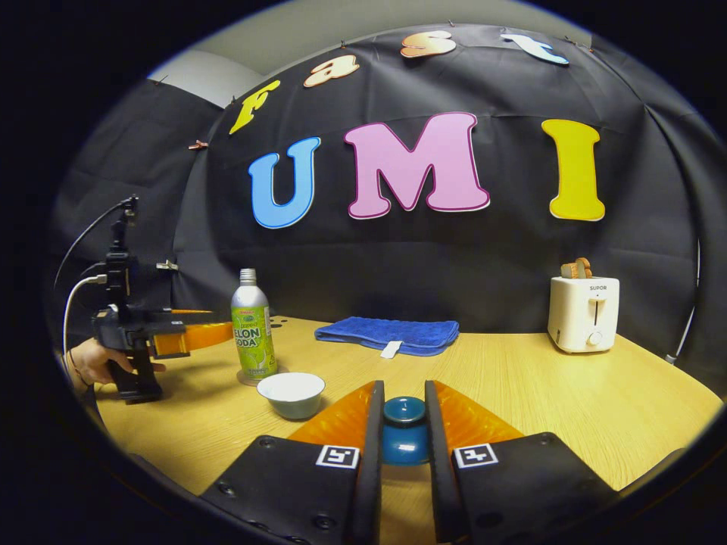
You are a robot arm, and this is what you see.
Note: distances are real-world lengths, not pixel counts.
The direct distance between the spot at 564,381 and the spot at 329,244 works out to 0.691 m.
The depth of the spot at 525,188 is 0.422 m.
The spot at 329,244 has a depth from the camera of 0.727 m.
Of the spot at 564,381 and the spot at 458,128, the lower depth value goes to the spot at 564,381.
